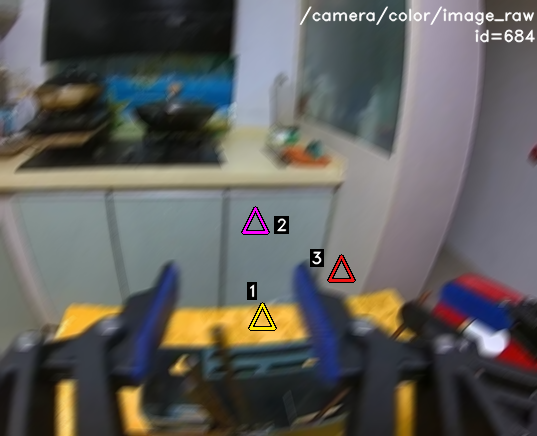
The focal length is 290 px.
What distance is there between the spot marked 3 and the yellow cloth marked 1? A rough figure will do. 56 centimeters
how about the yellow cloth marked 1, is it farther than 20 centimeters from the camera Yep
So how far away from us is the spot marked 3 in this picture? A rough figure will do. 99 centimeters
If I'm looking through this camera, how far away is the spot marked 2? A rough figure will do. 96 centimeters
